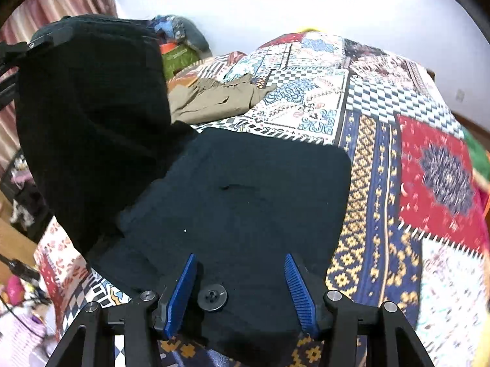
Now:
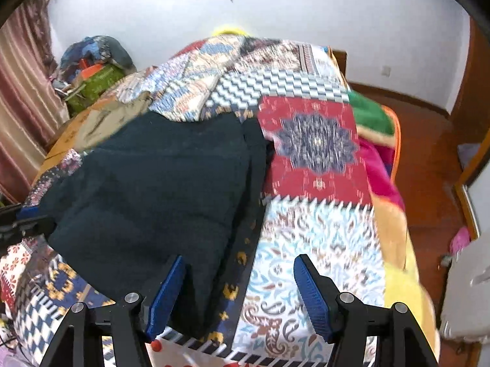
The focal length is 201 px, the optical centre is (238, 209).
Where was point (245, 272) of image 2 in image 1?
[416, 313]
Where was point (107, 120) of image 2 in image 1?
[203, 98]
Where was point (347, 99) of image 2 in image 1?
[462, 136]
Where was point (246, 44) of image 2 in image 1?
[348, 46]
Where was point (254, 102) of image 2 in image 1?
[392, 118]
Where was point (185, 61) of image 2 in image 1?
[287, 52]
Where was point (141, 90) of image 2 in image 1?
[236, 73]
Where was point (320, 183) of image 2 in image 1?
[455, 225]
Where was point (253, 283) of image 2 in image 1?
[419, 324]
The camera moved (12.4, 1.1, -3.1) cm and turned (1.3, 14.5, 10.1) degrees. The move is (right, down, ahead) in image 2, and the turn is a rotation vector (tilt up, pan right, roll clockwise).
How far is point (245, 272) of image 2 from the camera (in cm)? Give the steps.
Match in image 1: (416, 313)
Lens distortion: too large to triangulate
Depth by eye ≈ 16.2 cm
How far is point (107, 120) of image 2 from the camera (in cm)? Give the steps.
Match in image 1: (203, 98)
Lens distortion: too large to triangulate
Depth by eye ≈ 41.6 cm
